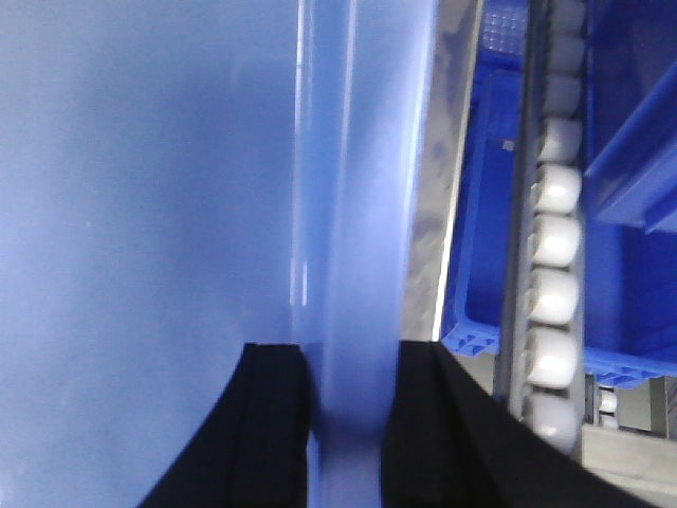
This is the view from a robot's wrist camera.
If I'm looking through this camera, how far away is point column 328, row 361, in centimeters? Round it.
I'd estimate 10 centimeters.
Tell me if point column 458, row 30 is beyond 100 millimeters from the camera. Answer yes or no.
yes
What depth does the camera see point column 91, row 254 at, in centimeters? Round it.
Somewhere near 22 centimeters.
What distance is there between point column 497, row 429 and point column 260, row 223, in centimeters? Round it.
Straight line: 16 centimeters.
